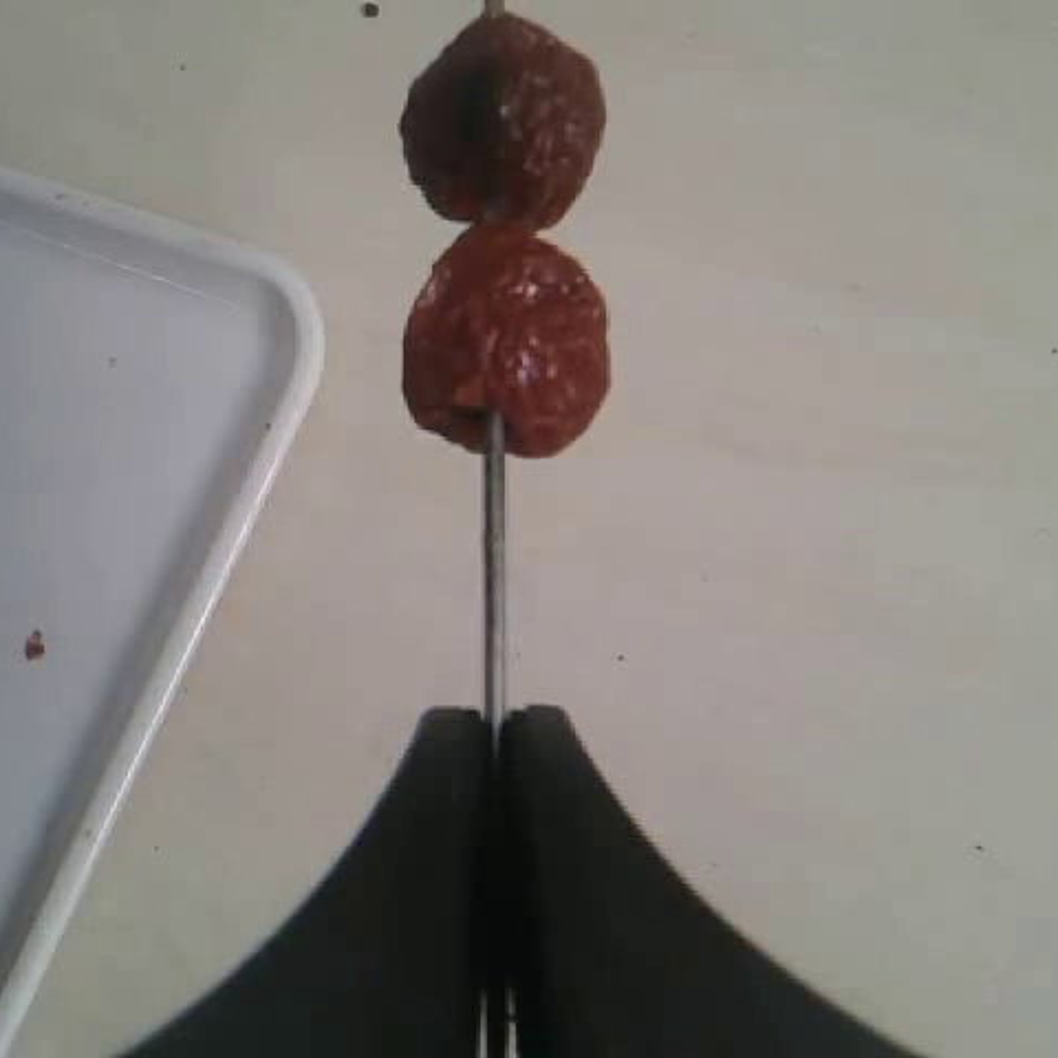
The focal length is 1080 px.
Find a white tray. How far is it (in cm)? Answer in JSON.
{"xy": [49, 384], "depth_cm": 29.3}
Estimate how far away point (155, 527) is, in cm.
27.3
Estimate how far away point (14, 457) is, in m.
0.29
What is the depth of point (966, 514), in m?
0.23
